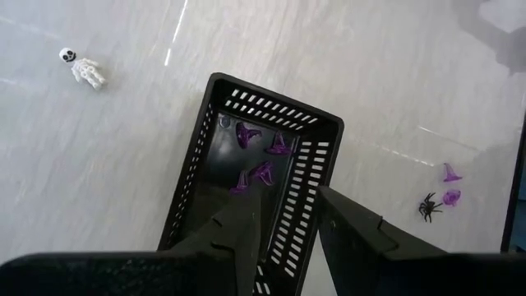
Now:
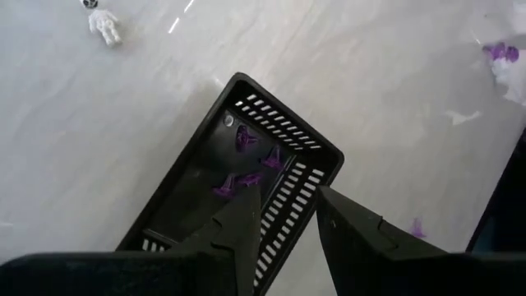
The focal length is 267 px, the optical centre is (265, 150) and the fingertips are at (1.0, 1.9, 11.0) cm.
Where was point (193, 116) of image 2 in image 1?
[190, 128]
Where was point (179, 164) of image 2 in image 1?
[184, 177]
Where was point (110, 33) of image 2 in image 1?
[95, 77]
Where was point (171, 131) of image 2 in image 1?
[175, 148]
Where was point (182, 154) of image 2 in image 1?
[183, 168]
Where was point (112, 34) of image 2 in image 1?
[96, 78]
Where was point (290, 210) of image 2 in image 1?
[307, 192]
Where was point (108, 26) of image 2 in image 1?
[91, 72]
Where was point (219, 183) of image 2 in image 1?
[234, 183]
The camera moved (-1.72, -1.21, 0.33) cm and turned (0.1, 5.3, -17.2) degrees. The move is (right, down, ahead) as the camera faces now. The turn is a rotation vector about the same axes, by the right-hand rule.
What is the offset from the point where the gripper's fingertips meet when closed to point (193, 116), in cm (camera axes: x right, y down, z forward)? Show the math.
Match in image 1: (190, 128)
Lens distortion: small
Without the rotation = (190, 128) rotated by (-0.1, -5.3, 17.2) degrees = (173, 102)
Parallax in x = 173 - 193 = -20 px
Pixels from centre = 173 - 265 = -92 px
Depth = (focal length * move right - pixels from centre * move ahead) / parallax = (267 * (-1.72) - (-92) * 0.33) / (-20) = (-459.24 - (-30.36)) / (-20) = -428.88 / (-20) = 21.4 cm
Right of the camera = (x - centre x) * depth / focal length = (193 - 265) * 21.4 / 267 = -5.8 cm
Down from the camera = (y - centre y) * depth / focal length = (116 - 150) * 21.4 / 267 = -2.7 cm
From the fingertips = (right, down, depth) - fingertips = (-5.8, -2.7, 21.4) - (1.0, 1.9, 11.0) = (-6.8, -4.6, 10.4) cm
Between the fingers? no
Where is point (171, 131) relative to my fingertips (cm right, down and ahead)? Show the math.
Match in image 1: (175, 148)
Lens distortion: small
Without the rotation = (175, 148) rotated by (-0.1, -5.3, 17.2) degrees = (152, 117)
Parallax in x = 152 - 171 = -19 px
Pixels from centre = 152 - 265 = -113 px
Depth = (focal length * move right - pixels from centre * move ahead) / parallax = (267 * (-1.72) - (-113) * 0.33) / (-19) = (-459.24 - (-37.29)) / (-19) = -421.95 / (-19) = 22.2 cm
Right of the camera = (x - centre x) * depth / focal length = (171 - 265) * 22.2 / 267 = -7.8 cm
Down from the camera = (y - centre y) * depth / focal length = (131 - 150) * 22.2 / 267 = -1.6 cm
From the fingertips = (right, down, depth) - fingertips = (-7.8, -1.6, 22.2) - (1.0, 1.9, 11.0) = (-8.8, -3.5, 11.2) cm
Between the fingers? no
